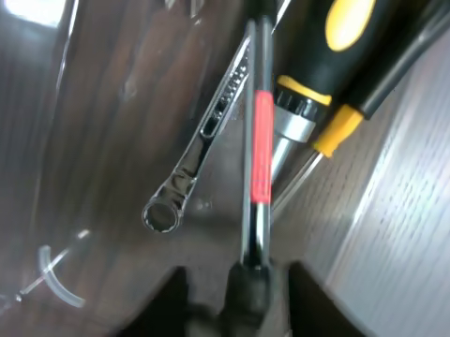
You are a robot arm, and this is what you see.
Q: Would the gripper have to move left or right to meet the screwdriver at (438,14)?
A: right
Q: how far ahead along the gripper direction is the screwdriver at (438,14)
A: roughly 6.5 cm
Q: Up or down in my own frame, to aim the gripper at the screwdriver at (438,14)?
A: up
